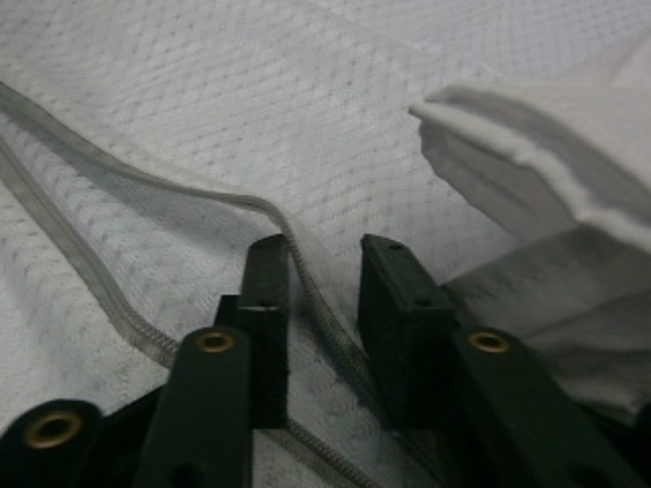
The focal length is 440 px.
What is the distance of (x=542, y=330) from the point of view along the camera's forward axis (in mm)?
80

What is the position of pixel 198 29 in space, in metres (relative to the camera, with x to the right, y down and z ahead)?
(-0.047, -0.079, 0.158)

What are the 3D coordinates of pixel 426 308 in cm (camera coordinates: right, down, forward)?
(1.6, 1.0, 7.3)

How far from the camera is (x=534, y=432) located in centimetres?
5.2

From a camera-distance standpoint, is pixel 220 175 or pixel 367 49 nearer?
pixel 220 175

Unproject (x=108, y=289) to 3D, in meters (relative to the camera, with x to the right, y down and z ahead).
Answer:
(-0.044, 0.009, 0.087)

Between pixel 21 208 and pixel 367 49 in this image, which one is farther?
pixel 367 49

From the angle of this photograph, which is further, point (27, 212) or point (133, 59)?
point (133, 59)

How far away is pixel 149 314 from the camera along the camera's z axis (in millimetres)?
85

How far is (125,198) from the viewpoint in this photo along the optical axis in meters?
0.12

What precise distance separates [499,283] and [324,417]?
40 millimetres

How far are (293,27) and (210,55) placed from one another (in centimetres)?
3.4

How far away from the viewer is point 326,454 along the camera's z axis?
0.08 meters

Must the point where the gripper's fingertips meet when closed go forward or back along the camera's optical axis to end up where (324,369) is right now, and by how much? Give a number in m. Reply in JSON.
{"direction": "back", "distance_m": 0.028}

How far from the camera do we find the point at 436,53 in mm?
164

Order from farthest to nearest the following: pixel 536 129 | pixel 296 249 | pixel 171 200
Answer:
pixel 171 200, pixel 296 249, pixel 536 129

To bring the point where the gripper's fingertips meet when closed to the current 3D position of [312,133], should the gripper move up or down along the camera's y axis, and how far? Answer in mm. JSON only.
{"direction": "up", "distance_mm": 41}

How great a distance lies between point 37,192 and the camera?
0.12m

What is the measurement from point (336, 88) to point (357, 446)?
11.2 cm

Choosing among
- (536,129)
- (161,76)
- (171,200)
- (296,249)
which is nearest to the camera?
(536,129)

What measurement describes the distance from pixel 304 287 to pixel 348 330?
0.50 inches

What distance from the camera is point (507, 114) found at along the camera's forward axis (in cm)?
7.4

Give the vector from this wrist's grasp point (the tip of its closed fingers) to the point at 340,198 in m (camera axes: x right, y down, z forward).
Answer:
(0.005, -0.019, 0.015)

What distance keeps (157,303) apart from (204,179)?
48mm

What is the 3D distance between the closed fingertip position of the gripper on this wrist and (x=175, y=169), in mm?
51

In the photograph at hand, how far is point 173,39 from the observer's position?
0.15m
